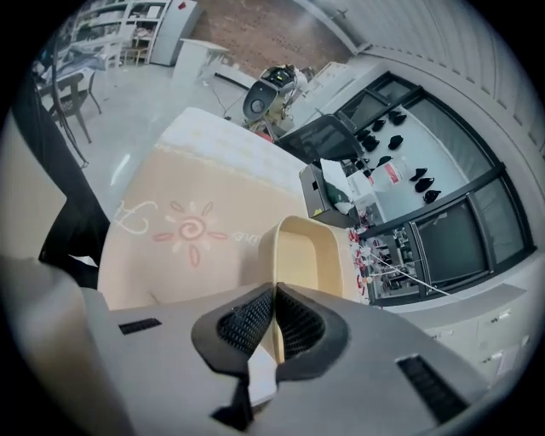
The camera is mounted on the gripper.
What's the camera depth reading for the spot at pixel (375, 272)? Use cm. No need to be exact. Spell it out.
One hundred fifty-five centimetres
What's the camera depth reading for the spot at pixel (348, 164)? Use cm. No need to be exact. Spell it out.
Two hundred seventeen centimetres
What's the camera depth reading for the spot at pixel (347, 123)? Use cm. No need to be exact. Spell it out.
Two hundred thirty-one centimetres
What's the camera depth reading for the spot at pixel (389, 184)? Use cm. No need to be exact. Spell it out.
One hundred ten centimetres
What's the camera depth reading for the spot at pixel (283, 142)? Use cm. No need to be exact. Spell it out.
Seventy-eight centimetres
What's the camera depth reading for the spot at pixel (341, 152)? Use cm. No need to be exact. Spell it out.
Eighty-one centimetres
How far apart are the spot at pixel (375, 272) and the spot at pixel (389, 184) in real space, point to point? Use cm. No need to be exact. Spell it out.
One hundred twenty-nine centimetres
